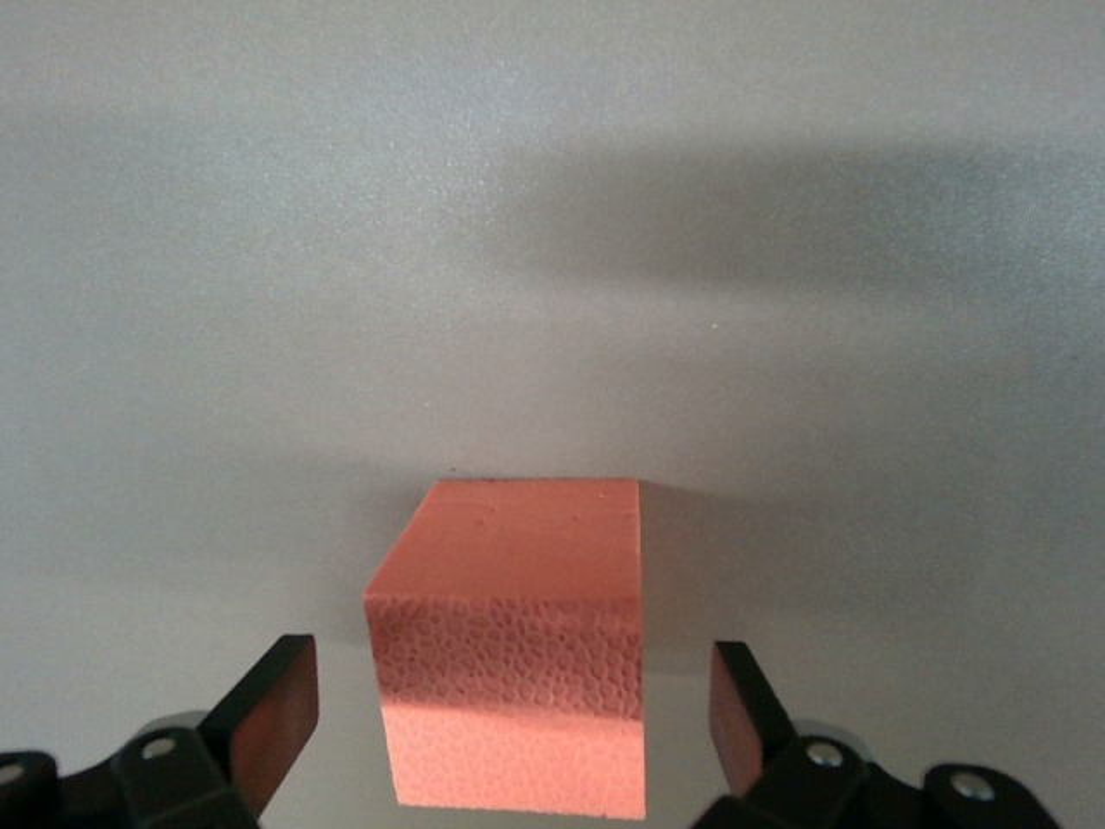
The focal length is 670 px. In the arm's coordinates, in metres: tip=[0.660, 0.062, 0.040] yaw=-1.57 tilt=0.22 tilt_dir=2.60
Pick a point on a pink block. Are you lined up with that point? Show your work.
Pink block: at (505, 600)
Where the gripper would land: (515, 674)
Offset right in the image ≈ 0.002 m
Offset up in the image ≈ 0.031 m
Image right, in the arm's axes = (cos(yaw), sin(yaw)) = (cos(-1.57), sin(-1.57)) = (0.001, -1.000)
Image up, in the arm's axes = (-sin(yaw), cos(yaw)) = (1.000, 0.001)
Move = offset right * image right + offset up * image up = 0.002 * (0.001, -1.000) + 0.031 * (1.000, 0.001) = (0.031, -0.002) m
Target = tip + move = (0.660, 0.062) + (0.031, -0.002) = (0.691, 0.060) m
Length of the move = sqrt(0.031^2 + (-0.002)^2) = 0.031 m
Lined up (within 0.02 m)? 0.031 >= 0.02, so no
